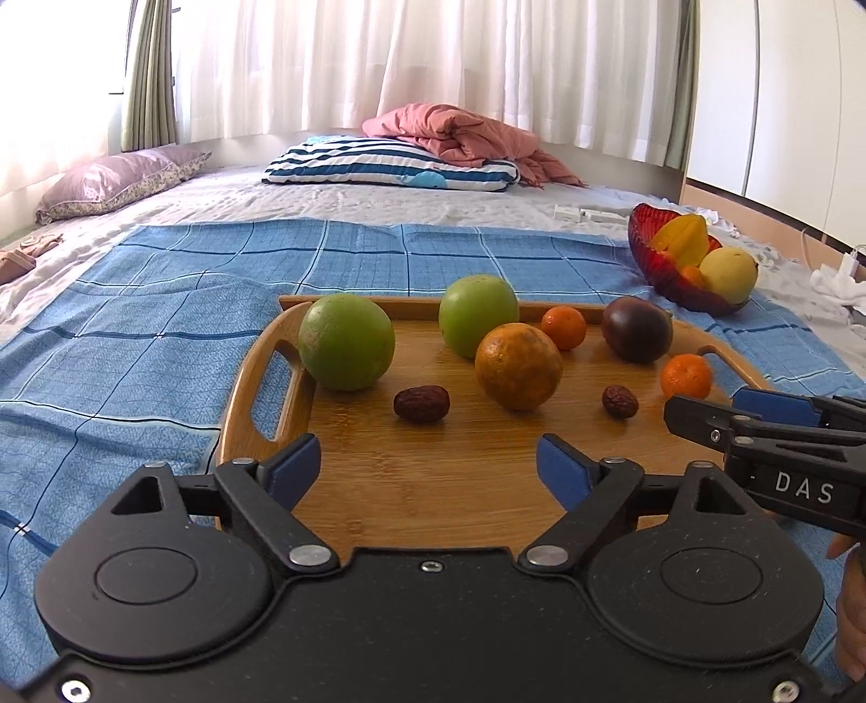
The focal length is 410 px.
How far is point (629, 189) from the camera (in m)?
1.65
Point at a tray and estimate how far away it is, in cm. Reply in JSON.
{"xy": [455, 482], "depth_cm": 19.7}
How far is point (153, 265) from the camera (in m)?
0.41
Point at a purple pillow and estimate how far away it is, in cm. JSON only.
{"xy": [106, 184], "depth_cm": 80.9}
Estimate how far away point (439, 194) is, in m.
0.96
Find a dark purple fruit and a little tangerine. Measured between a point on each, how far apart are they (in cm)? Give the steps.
Dark purple fruit: pixel (636, 328), depth ≈ 29.6 cm
Little tangerine: pixel (563, 323), depth ≈ 30.8 cm
Offset across the image ≈ 6.0 cm
Depth offset = 30.8 - 29.6 = 1.2 cm
Straight-line distance = √(offset across the image² + depth offset²) = √(6.0² + 1.2²) = 6.1 cm
